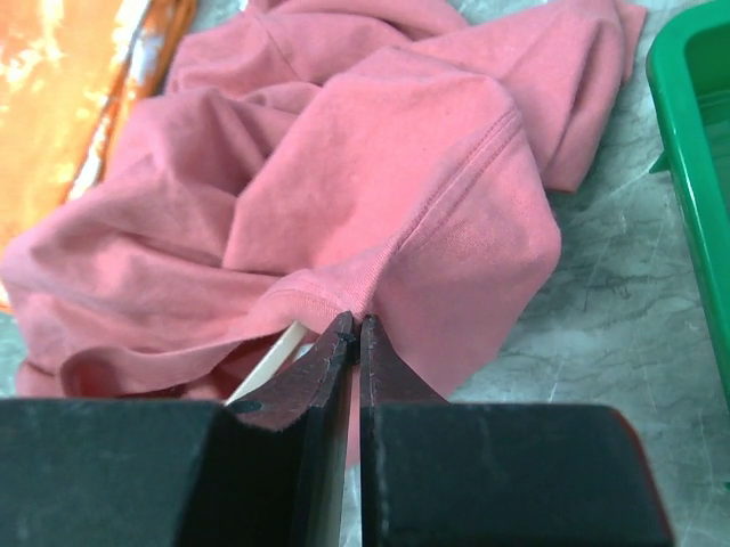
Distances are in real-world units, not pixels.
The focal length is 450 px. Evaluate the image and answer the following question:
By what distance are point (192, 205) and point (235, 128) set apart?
0.166 ft

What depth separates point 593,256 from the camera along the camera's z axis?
0.772 ft

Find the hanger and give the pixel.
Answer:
[266, 360]

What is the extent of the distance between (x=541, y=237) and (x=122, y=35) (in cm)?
32.3

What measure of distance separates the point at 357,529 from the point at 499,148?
8.95 inches

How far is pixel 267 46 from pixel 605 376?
270mm

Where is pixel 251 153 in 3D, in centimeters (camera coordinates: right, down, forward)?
(-6.8, -6.5, 24.7)

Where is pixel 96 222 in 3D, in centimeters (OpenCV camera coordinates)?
(-14.2, -2.5, 22.7)

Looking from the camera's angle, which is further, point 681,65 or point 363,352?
point 681,65

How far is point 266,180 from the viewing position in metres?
0.233

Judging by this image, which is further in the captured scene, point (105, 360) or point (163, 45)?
point (163, 45)

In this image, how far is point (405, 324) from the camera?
171 mm

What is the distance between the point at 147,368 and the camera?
265 millimetres

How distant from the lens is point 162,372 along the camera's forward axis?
0.266 meters

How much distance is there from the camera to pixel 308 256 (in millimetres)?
246

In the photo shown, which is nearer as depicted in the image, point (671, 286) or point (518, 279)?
point (518, 279)

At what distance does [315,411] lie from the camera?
0.077 meters

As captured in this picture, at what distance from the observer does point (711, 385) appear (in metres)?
0.212
